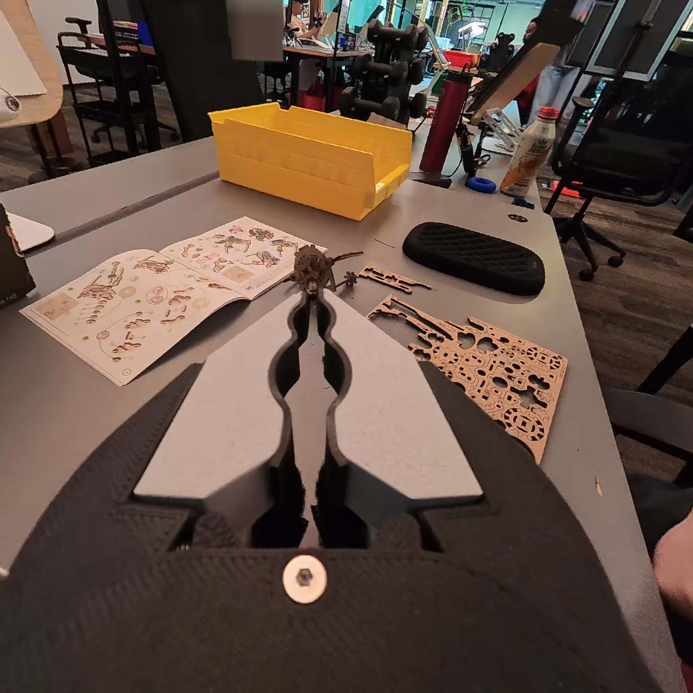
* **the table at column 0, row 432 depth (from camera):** 21.9 centimetres
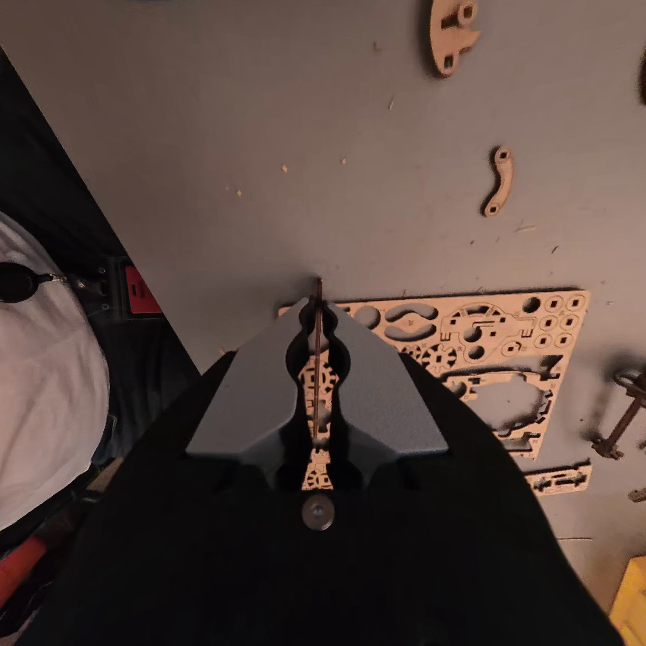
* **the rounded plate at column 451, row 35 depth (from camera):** 11.0 centimetres
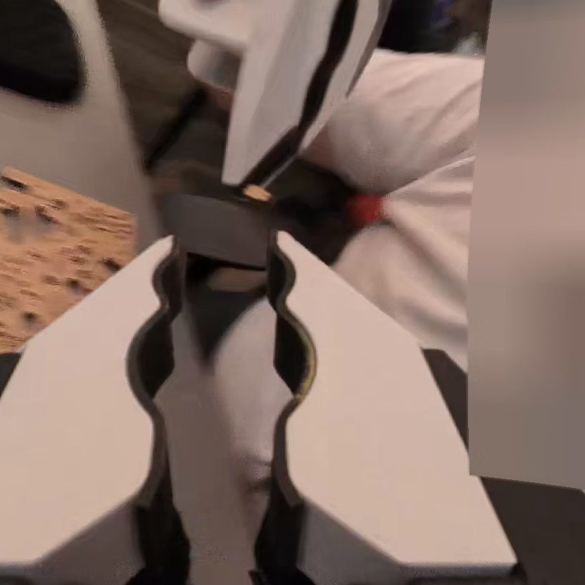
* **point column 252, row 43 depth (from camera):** 16.2 centimetres
